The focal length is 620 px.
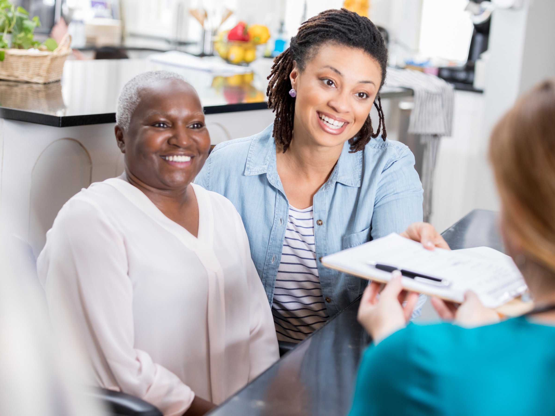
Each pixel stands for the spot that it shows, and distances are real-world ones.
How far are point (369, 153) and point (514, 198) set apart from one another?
3.42 feet

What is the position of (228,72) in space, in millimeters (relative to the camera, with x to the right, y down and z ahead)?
(-287, -788, 3579)

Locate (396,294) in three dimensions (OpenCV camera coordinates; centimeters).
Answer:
(16, 11, 82)

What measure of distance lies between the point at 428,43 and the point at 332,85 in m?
3.54

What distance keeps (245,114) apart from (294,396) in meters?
1.88

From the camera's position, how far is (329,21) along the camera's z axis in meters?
1.49

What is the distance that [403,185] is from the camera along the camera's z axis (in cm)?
152

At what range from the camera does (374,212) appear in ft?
4.97

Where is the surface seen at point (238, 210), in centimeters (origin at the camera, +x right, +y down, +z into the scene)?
(-10, 1, 158)

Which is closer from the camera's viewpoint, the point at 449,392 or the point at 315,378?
the point at 449,392

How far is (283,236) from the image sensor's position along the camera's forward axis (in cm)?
152

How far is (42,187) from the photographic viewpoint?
1.91 metres

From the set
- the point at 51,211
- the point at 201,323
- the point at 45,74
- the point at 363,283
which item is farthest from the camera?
the point at 45,74

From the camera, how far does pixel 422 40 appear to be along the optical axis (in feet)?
15.6

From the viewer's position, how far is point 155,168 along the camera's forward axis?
118 centimetres

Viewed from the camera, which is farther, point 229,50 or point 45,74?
point 229,50

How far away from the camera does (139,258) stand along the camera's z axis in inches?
43.3

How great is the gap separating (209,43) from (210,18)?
0.19m

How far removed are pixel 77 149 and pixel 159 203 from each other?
88 cm

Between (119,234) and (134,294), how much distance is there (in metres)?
0.11

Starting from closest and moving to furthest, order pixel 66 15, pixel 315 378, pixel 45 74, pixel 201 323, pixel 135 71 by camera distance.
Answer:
1. pixel 315 378
2. pixel 201 323
3. pixel 45 74
4. pixel 135 71
5. pixel 66 15

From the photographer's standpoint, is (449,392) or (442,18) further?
(442,18)

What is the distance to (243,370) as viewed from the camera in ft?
4.15
